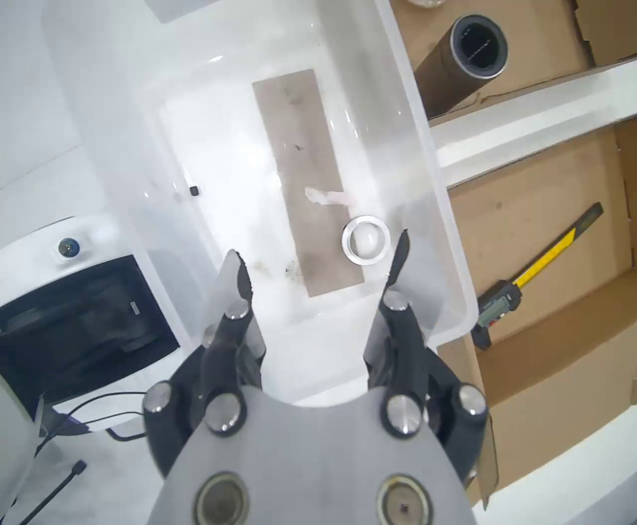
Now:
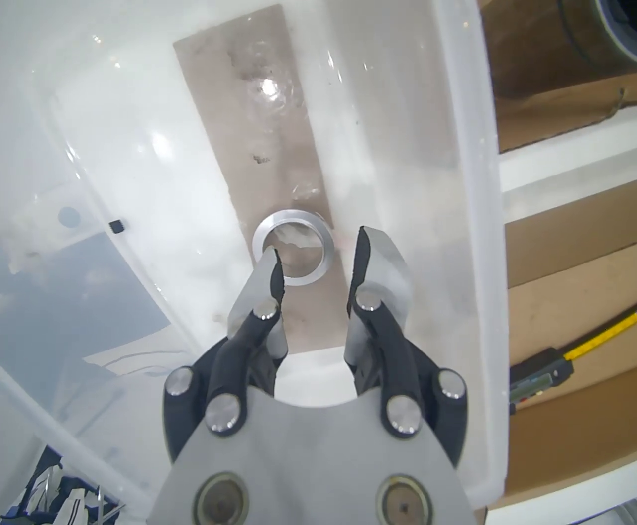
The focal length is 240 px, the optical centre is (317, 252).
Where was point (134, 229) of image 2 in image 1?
[204, 194]
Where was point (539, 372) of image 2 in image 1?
[497, 294]
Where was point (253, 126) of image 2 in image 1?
[296, 129]
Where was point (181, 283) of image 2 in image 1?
[234, 238]
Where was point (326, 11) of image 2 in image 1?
[337, 73]
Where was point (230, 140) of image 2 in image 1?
[281, 137]
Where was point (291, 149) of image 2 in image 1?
[318, 143]
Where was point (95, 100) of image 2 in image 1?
[195, 110]
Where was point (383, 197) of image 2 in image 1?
[373, 172]
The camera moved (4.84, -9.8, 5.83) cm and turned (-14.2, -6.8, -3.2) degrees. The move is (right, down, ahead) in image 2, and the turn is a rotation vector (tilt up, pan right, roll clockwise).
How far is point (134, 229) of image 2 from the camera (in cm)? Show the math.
Same point in image 1: (204, 194)
Lens distortion: small
Without the rotation = (204, 194) rotated by (14.2, 6.8, 3.2) degrees = (233, 124)
Disparity in y = 124 - 229 = -105 px
Pixels from centre = 124 - 252 = -128 px
Depth = (focal length · move down - pixels from centre · move ahead) / disparity = (240 · (-9.8) - (-128) · 5.83) / (-105) = (-2352 - (-746.24)) / (-105) = -1605.76 / (-105) = 15.3 cm
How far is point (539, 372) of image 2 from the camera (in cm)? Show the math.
Same point in image 1: (497, 294)
Lens distortion: too large to triangulate
Depth by eye ≈ 18.0 cm
